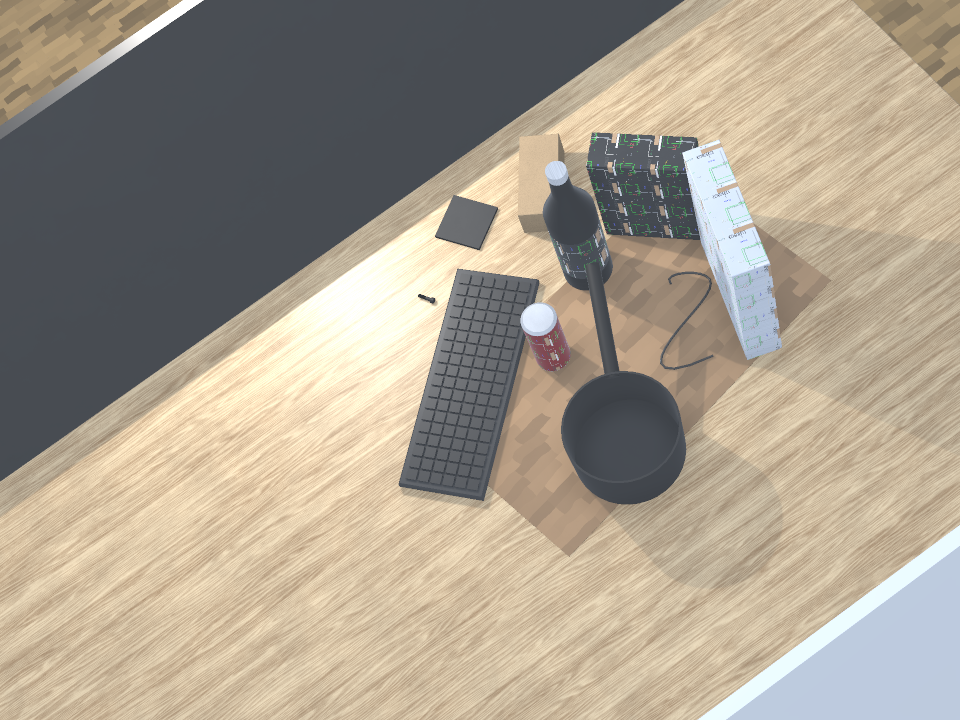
**Estimate the distance from the camera to the box at (733, 249). Use a full sentence.**
In camera coordinates, the box at (733, 249) has a depth of 2.59 m.

**Give the depth of the pot at (622, 423) relative to the camera. Use a full sentence.**
From where the picture was taken, the pot at (622, 423) is about 2.81 m away.

**Depth of the tile at (466, 222) from the viewer? Use a full sentence.**
Relative to the camera, the tile at (466, 222) sits at a depth of 3.00 m.

**depth from camera for point (13, 256)
Use a full sentence.**
Point (13, 256) appears at a camera distance of 2.88 m.

**From the camera, how far is point (779, 577)? Use a full sentence.**
The estimated depth of point (779, 577) from the camera is 2.68 m.

**I want to know how far point (777, 165) is from the camera. Use a full sentence.**
Measured from the camera, point (777, 165) is 2.94 m away.

**how far is point (480, 431) from the tile at (466, 222) in real life
Use a full sentence.**
The tile at (466, 222) and point (480, 431) sit about 0.36 m from each other.

